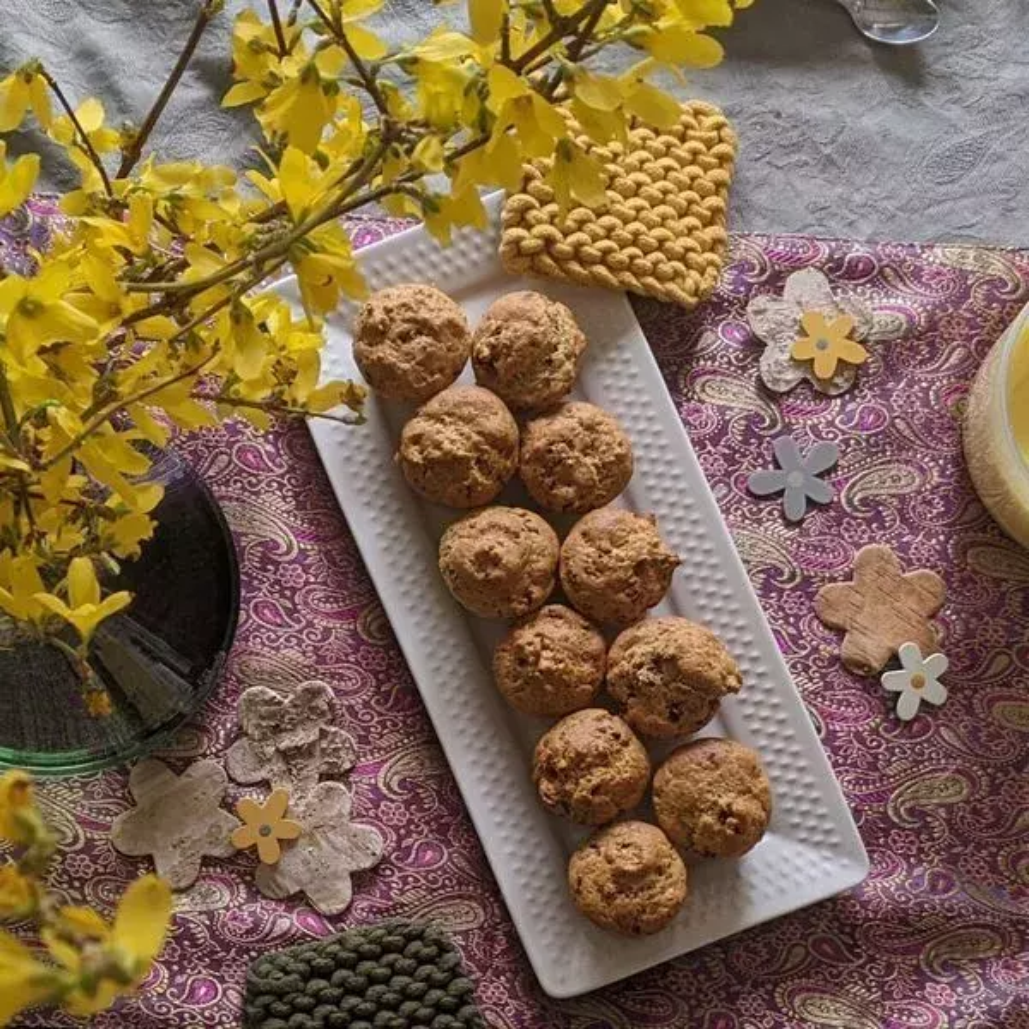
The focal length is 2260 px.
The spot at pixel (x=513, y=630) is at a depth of 1.03m.
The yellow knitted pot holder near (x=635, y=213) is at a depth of 1.06m.
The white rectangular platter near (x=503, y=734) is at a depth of 1.04m.
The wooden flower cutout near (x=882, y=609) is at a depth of 1.07m.
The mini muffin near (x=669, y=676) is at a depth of 1.01m.
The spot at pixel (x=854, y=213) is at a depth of 1.11m.
